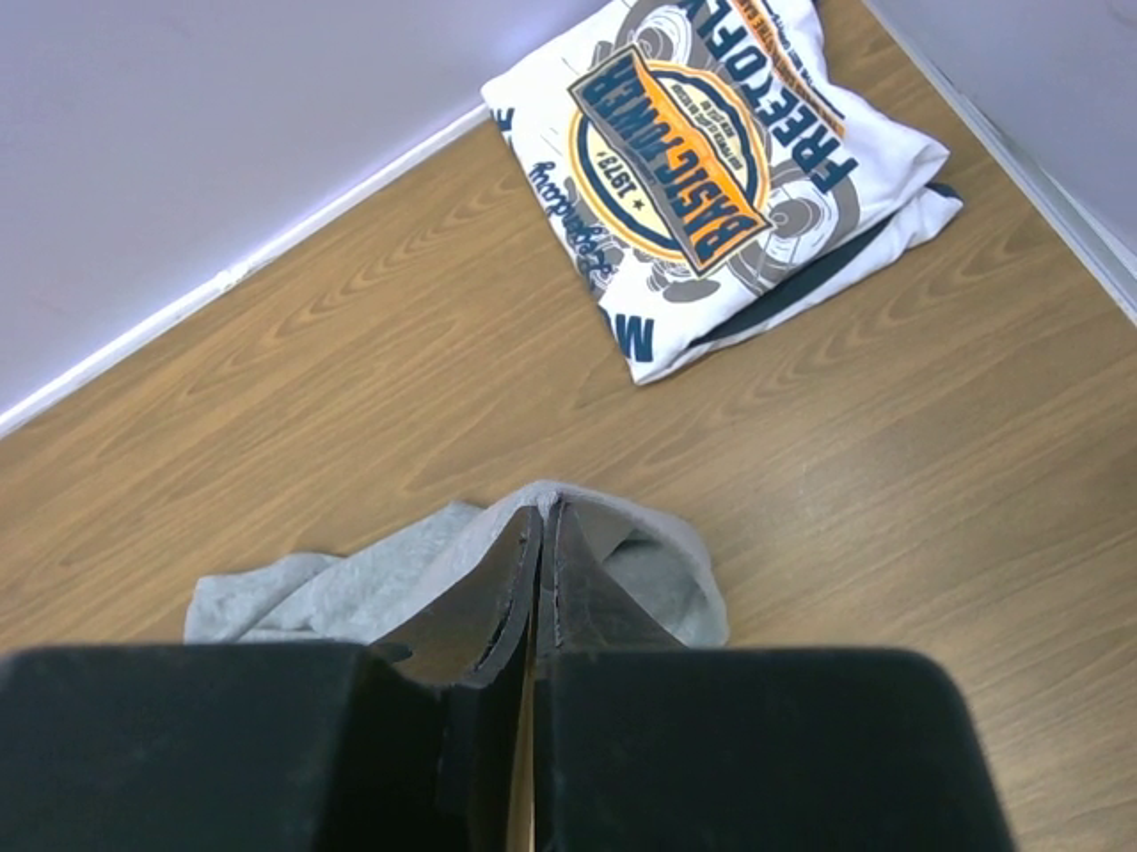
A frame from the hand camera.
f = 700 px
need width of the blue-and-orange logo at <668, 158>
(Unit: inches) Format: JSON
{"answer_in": 4.8}

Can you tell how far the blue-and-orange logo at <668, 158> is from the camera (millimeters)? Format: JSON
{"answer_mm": 462}

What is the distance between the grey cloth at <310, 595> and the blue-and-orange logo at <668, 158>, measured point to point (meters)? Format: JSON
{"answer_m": 0.376}

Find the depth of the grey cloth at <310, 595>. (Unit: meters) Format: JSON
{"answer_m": 0.468}

